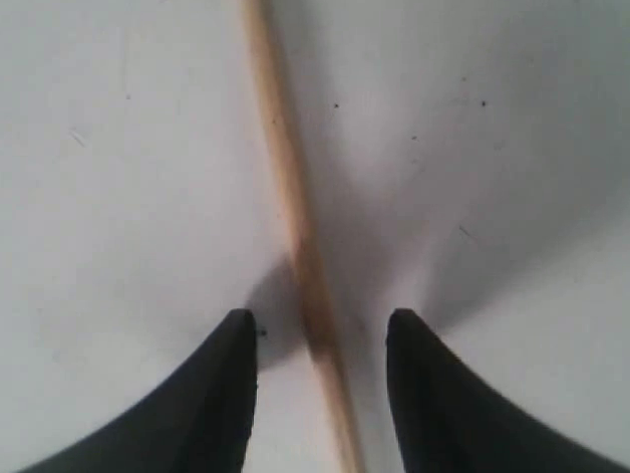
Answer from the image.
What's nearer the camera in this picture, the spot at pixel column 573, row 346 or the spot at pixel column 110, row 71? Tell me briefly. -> The spot at pixel column 110, row 71, I think.
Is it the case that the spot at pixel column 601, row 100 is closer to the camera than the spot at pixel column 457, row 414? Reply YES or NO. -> NO
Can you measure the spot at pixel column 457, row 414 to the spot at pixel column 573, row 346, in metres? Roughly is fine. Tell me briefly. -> Close to 0.08m.
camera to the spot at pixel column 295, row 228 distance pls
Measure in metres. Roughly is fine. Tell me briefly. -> About 0.12m.
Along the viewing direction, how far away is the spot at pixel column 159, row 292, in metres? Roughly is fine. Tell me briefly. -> Roughly 0.12m.
